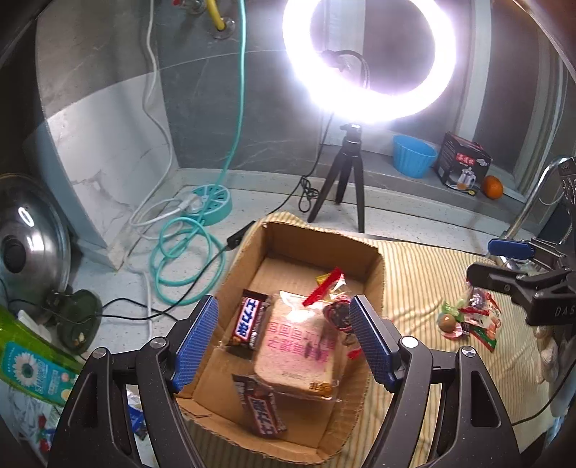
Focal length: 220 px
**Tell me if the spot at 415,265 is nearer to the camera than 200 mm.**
no

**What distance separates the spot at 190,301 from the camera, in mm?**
312 mm

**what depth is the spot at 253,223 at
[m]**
0.409 m

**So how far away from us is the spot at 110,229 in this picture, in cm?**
33.1 cm

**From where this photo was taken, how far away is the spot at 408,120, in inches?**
17.1 in

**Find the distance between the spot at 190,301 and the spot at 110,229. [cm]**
22.3 cm

